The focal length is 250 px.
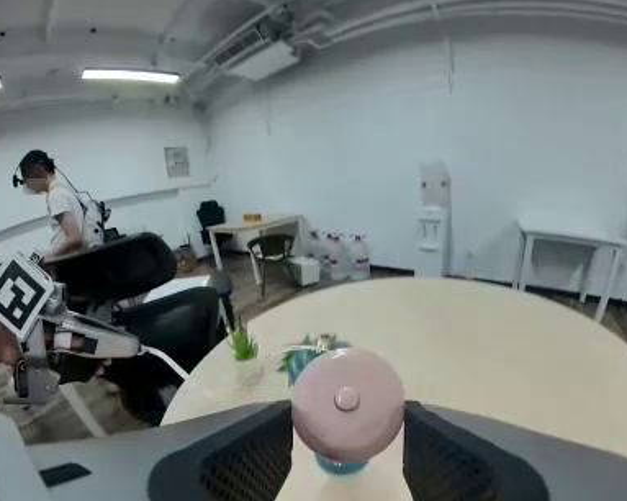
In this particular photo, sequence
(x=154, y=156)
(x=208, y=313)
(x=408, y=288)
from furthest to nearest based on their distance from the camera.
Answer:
(x=154, y=156), (x=408, y=288), (x=208, y=313)

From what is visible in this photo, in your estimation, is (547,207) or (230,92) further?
(230,92)

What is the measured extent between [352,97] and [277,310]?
292.3 centimetres

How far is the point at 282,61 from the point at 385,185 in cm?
213.8

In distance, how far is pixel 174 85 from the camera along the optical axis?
11.855ft

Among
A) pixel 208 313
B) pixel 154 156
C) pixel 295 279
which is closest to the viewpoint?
pixel 208 313

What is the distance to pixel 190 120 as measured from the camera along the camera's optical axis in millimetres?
4397

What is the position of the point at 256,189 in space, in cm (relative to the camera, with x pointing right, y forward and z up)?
(-96.7, 417.0, 103.5)

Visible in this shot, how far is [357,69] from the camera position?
263.2 centimetres

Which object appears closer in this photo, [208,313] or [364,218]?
[208,313]

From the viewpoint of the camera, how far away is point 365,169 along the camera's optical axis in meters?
2.87

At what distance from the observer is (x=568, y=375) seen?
0.28 m

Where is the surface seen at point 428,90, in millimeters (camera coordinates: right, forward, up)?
(1129, 2219, 1705)

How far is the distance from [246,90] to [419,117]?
2943 mm

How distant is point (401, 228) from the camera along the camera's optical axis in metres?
2.76

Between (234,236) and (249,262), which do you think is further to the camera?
(234,236)

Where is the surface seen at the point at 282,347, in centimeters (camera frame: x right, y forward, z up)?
(-7.5, 54.1, -22.1)

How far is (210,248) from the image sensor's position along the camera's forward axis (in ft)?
16.58

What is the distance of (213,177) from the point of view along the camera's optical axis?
4868 mm

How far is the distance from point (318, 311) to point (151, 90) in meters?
4.78

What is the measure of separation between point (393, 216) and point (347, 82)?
1746 millimetres

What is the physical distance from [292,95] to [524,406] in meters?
3.96

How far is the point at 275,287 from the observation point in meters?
3.03
